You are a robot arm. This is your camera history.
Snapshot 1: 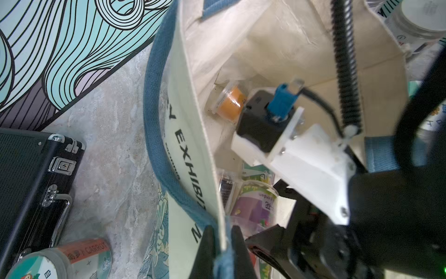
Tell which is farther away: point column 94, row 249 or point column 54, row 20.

point column 54, row 20

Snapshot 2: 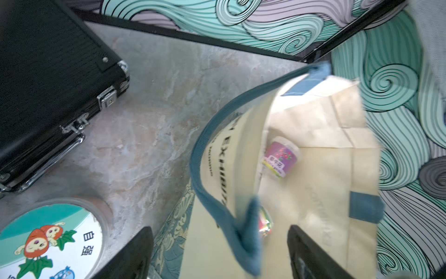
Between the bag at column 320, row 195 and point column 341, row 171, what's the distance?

52 millimetres

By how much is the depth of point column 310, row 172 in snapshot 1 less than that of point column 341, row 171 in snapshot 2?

159 millimetres

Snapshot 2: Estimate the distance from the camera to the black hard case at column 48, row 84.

178 millimetres

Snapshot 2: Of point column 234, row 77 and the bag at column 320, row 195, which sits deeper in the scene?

point column 234, row 77

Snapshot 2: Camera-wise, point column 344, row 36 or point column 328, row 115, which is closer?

point column 328, row 115

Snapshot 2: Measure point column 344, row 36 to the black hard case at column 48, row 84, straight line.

827 millimetres

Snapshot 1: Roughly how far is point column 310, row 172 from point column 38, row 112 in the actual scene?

561 millimetres

